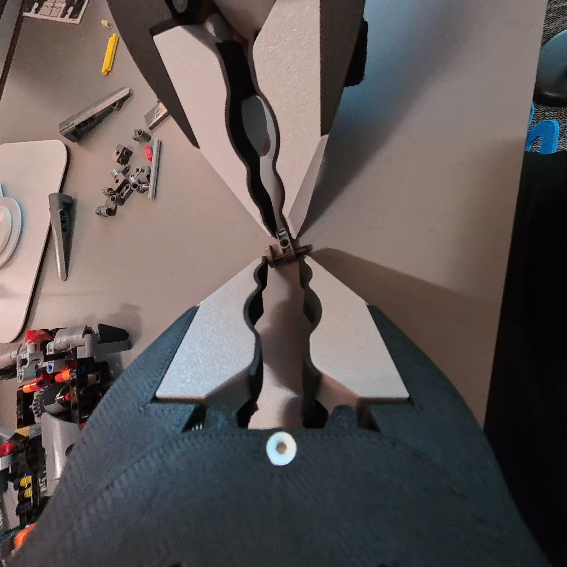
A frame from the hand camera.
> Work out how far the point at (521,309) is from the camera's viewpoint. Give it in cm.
11.6 centimetres.
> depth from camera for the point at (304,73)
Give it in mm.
88 millimetres.
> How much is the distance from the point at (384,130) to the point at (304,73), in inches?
3.3 inches.
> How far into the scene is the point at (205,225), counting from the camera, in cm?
18.6 centimetres.
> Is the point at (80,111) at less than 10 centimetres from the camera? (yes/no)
No.
